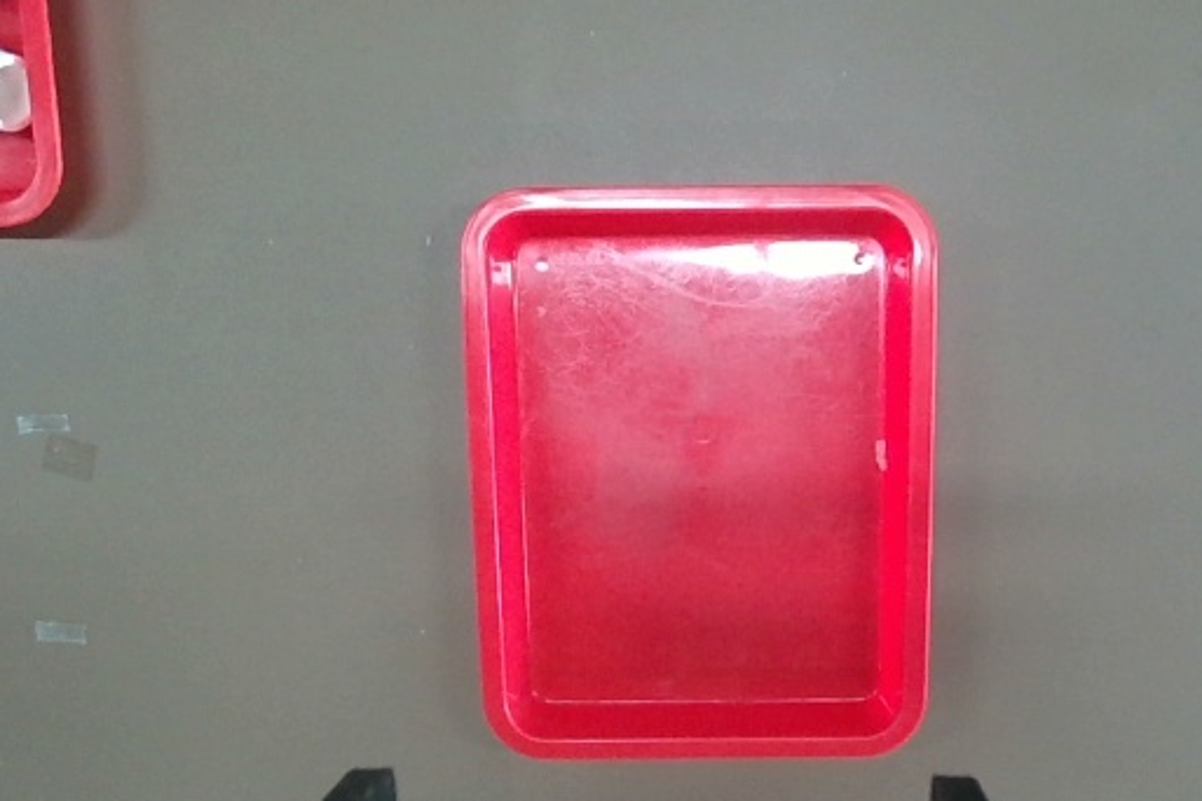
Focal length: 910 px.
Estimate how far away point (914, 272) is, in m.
0.512
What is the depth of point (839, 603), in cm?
56.1
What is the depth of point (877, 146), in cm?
52.5
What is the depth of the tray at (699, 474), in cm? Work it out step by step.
Physical size: about 33.4 cm
Opposite edges: (699, 190), (699, 757)
Apparent size = 757 - 190 = 567 px
Distance = focal length * physical size / apparent size = 910 * 33.4 / 567 = 53.6 cm
